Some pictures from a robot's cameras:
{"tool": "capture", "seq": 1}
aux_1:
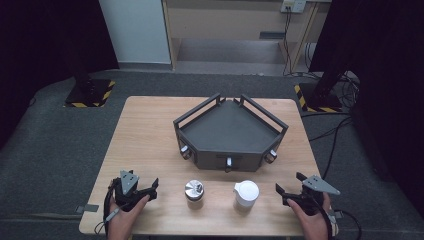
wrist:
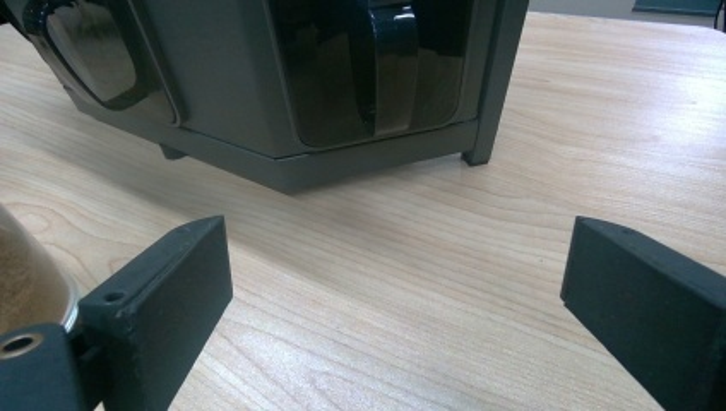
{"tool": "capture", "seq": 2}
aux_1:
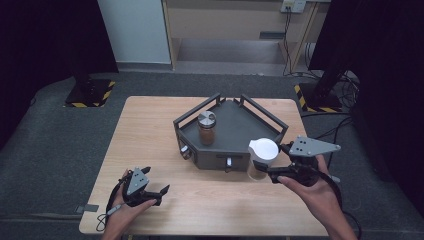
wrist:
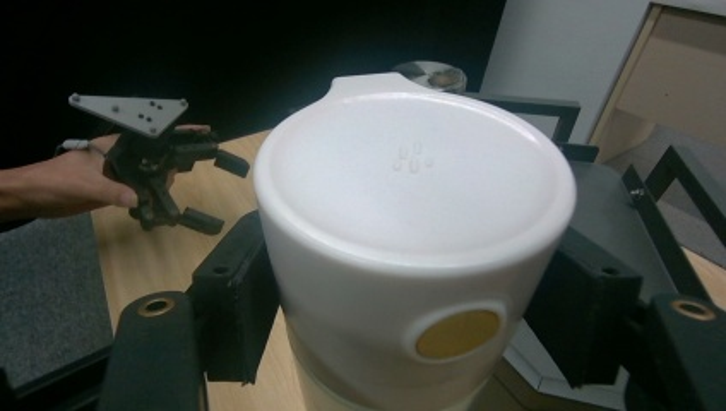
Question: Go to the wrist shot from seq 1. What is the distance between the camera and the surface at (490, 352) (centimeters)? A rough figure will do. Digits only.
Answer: 11

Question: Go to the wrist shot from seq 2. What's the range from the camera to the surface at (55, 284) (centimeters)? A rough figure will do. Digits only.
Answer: 107

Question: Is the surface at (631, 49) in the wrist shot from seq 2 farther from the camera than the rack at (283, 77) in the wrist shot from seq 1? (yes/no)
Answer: yes

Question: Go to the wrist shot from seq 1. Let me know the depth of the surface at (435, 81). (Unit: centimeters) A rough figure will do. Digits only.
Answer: 13

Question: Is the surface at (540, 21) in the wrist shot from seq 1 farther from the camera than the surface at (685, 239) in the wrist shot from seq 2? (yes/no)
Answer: no

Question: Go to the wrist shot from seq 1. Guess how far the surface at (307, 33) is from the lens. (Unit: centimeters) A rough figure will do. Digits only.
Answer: 11

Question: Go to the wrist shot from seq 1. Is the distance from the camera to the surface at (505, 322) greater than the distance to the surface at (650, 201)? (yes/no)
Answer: no

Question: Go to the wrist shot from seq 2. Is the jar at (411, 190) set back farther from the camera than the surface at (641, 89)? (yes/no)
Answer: no

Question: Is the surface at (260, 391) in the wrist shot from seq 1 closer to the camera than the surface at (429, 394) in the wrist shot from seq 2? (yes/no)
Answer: no

